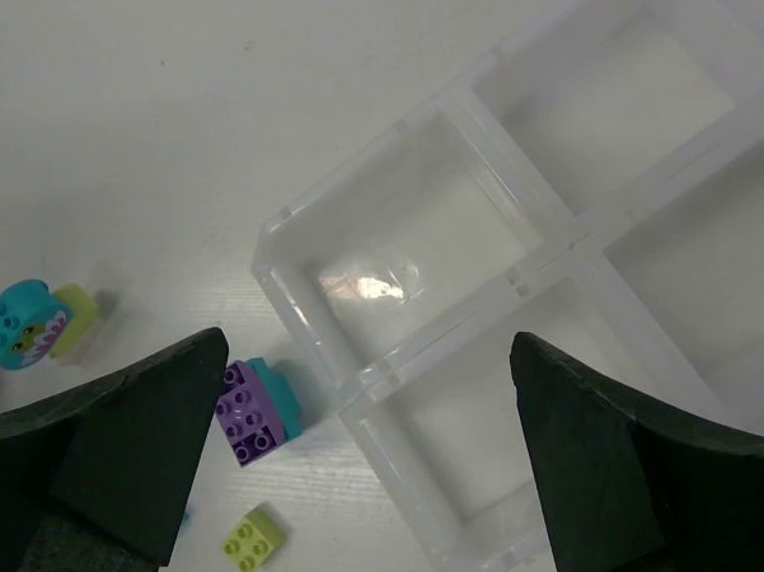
[request] Reading the picture like a line of English text, which of the lime green lego at column 256, row 537 or the cyan lego at column 24, row 322 would you reach last?
[reply] The lime green lego.
[request] Should I advise someone starting from the cyan lego at column 24, row 322 to search to the right in the image for the long purple lego at column 251, row 422?
[reply] Yes.
[request] Which side should I shove the lime green lego at column 256, row 537 from, left or right, so it slides out of the frame across the more distant side edge?
[reply] Left.
